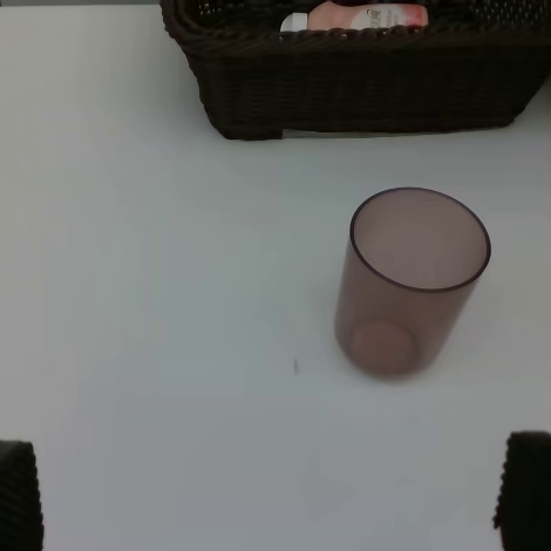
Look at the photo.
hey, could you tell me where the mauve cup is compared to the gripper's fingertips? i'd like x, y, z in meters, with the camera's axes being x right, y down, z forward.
0.090, -0.052, 0.265

